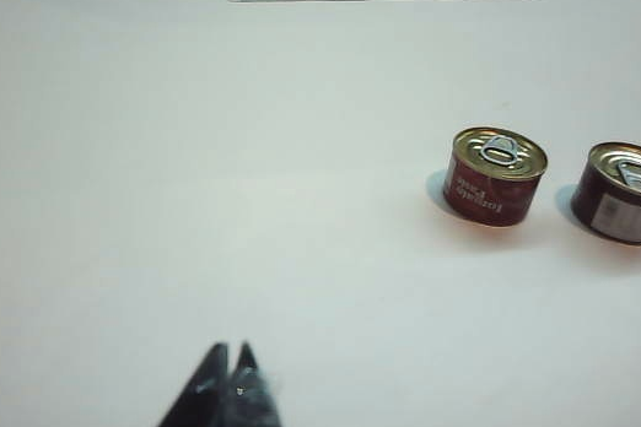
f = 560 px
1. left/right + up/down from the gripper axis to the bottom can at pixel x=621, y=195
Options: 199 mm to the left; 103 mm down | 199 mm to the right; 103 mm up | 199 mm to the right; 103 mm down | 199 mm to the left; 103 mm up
199 mm to the right; 103 mm down
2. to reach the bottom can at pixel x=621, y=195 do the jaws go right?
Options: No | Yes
Yes
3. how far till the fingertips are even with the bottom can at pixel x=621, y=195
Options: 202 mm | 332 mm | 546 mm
202 mm
